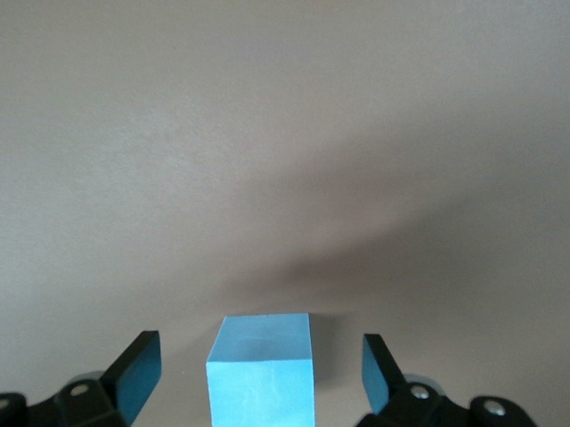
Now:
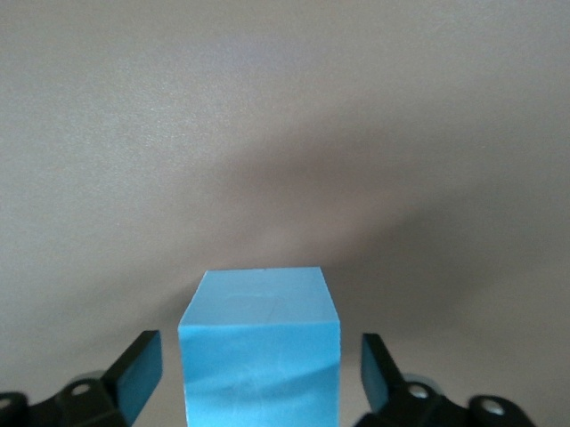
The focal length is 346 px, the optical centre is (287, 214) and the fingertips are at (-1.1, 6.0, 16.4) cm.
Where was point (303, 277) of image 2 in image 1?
[293, 322]
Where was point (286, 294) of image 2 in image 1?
[280, 336]
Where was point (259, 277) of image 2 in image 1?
[262, 323]
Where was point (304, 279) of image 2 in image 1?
[294, 324]
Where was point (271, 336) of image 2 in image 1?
[268, 372]
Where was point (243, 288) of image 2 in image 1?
[251, 332]
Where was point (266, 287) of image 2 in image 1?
[266, 331]
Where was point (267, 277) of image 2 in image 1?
[268, 323]
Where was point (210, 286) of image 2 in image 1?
[228, 330]
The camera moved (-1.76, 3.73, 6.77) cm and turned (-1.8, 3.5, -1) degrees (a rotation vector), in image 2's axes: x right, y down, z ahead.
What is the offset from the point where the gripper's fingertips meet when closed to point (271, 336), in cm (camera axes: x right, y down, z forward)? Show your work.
In image 1: (268, 372)
Lens distortion: small
Corrected for the turn = (268, 372) rotated by (1.8, -3.5, 1) degrees = (244, 359)
Disparity in x = 244 - 271 = -27 px
Pixels from centre = 244 - 287 = -43 px
Depth = (focal length * move right - pixels from centre * move ahead) / disparity = (346 * (-1.76) - (-43) * 6.77) / (-27) = (-608.96 - (-291.11)) / (-27) = -317.85 / (-27) = 11.8 cm
Right of the camera = (x - centre x) * depth / focal length = (271 - 287) * 11.8 / 346 = -0.5 cm
Down from the camera = (y - centre y) * depth / focal length = (336 - 214) * 11.8 / 346 = 4.2 cm
From the fingertips = (right, down, depth) - fingertips = (-0.5, 4.2, 11.8) - (-1.1, 6.0, 16.4) = (0.6, -1.8, -4.6) cm
Is that point where the fingertips would close? no
